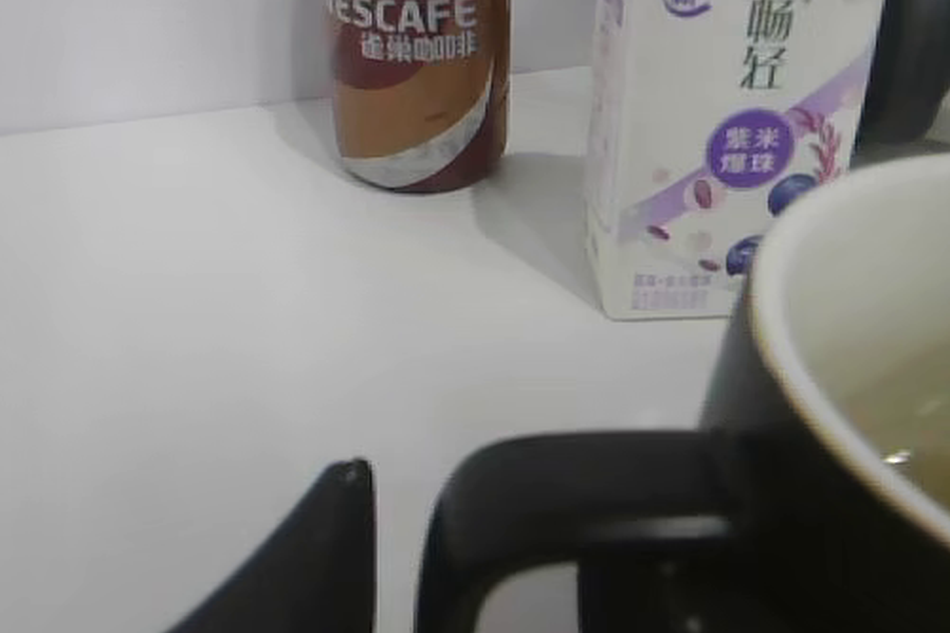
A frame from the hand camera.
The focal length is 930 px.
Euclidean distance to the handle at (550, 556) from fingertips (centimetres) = 3.1
